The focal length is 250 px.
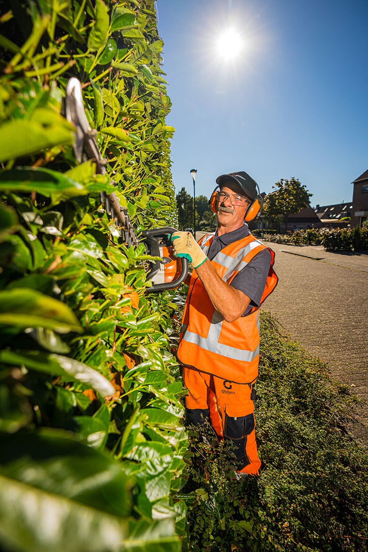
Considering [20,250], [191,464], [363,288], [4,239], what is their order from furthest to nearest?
[363,288], [191,464], [20,250], [4,239]

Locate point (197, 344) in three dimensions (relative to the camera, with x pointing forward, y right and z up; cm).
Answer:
(251, 14, -69)

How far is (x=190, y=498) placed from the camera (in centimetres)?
120

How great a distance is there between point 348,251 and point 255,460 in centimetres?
2282

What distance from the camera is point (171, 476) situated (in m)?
0.79

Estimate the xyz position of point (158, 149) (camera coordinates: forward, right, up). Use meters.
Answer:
(2.36, -0.24, 1.20)

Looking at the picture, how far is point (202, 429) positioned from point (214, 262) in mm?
1671

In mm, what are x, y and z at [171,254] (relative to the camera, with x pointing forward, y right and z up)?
(2104, -106, 183)

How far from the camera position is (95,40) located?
72 centimetres

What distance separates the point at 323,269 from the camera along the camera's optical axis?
13.3 m

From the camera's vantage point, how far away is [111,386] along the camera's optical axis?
1.62 ft

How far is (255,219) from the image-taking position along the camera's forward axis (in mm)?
3367

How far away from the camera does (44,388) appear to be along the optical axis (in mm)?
536

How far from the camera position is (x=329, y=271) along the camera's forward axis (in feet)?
41.4

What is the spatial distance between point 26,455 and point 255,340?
230 centimetres

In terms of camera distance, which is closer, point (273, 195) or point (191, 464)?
point (191, 464)

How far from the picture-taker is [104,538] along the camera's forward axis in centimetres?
29

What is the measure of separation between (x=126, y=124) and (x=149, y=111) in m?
0.62

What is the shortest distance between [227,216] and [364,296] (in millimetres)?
8335

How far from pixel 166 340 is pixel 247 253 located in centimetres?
132

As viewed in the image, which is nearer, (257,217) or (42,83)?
(42,83)

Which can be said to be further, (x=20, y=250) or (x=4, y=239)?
(x=20, y=250)

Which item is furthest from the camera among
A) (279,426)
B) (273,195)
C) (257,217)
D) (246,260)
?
(273,195)
